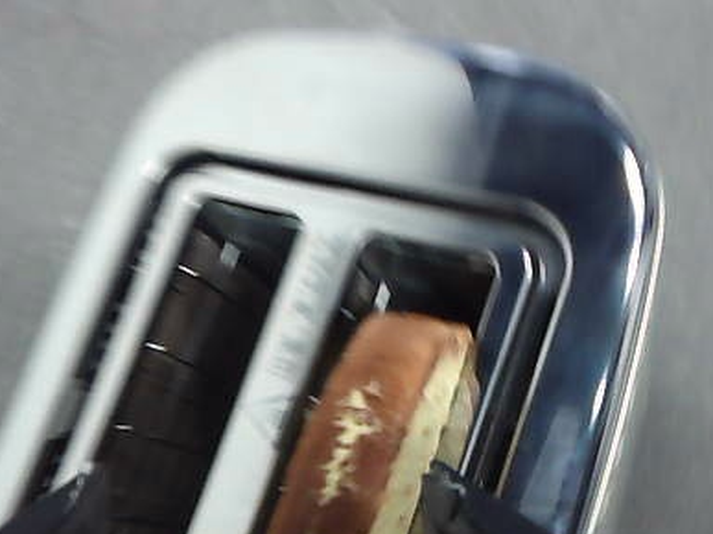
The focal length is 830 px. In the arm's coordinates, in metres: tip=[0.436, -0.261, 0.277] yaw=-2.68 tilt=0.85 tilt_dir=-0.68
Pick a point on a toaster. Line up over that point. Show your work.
Toaster: at (308, 183)
Going straight down, the gripper lands at: (321, 514)
Gap right in the picture ≈ -0.016 m
Gap up in the picture ≈ 0.097 m
Picture right, in the arm's axes = (cos(yaw), sin(yaw)) = (cos(-2.68), sin(-2.68)) = (-0.895, -0.445)
Picture up, in the arm's axes = (-sin(yaw), cos(yaw)) = (0.445, -0.895)
Move = gap right × picture right + gap up × picture up = -0.016 × (-0.895, -0.445) + 0.097 × (0.445, -0.895) = (0.057, -0.080) m
Goal = tip + move = (0.436, -0.261) + (0.057, -0.080) = (0.493, -0.341) m
Distance to move = √(0.057² + (-0.080)²) = 0.098 m
Lined up before moving (within 0.02 m)? 0.098 ≥ 0.02, so no
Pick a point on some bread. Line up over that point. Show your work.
Bread: at (397, 391)
Going straight down, the gripper lands at: (321, 514)
Gap right in the picture ≈ 0.015 m
Gap up in the picture ≈ 0.023 m
Picture right, in the arm's axes = (cos(yaw), sin(yaw)) = (cos(-2.68), sin(-2.68)) = (-0.895, -0.445)
Picture up, in the arm's axes = (-sin(yaw), cos(yaw)) = (0.445, -0.895)
Move = gap right × picture right + gap up × picture up = 0.015 × (-0.895, -0.445) + 0.023 × (0.445, -0.895) = (-0.003, -0.027) m
Goal = tip + move = (0.436, -0.261) + (-0.003, -0.027) = (0.433, -0.288) m
Distance to move = √((-0.003)² + (-0.027)²) = 0.027 m
Lined up before moving (within 0.02 m)? 0.027 ≥ 0.02, so no
